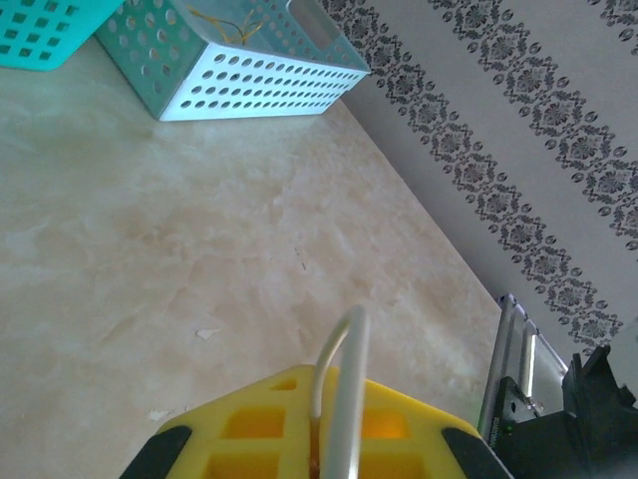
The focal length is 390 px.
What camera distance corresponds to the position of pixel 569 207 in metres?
0.560

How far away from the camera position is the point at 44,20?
20.7 cm

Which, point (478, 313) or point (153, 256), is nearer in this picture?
point (153, 256)

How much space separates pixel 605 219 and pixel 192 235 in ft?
1.858

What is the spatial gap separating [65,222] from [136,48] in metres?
0.147

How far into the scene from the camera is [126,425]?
175 millimetres

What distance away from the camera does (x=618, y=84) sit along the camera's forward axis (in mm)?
497

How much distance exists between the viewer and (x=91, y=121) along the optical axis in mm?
256

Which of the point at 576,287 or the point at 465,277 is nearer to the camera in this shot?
the point at 465,277

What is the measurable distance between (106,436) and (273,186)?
23.8 centimetres

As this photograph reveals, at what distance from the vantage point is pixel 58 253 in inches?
7.74

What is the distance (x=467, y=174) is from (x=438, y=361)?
1.139ft

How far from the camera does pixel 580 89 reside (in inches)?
20.34

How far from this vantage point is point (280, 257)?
12.19 inches

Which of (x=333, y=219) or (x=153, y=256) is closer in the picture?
(x=153, y=256)

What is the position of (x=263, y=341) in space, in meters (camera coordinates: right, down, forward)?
(-0.031, 0.064, 0.253)

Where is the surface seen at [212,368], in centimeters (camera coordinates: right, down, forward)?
(-5.6, 7.1, 21.9)
